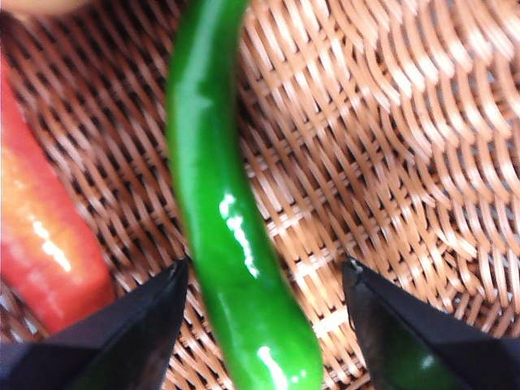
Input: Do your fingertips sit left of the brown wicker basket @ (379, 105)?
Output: Yes
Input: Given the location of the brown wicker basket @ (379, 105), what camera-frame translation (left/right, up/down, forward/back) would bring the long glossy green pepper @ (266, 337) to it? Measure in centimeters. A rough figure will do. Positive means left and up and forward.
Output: [-4, +7, +2]
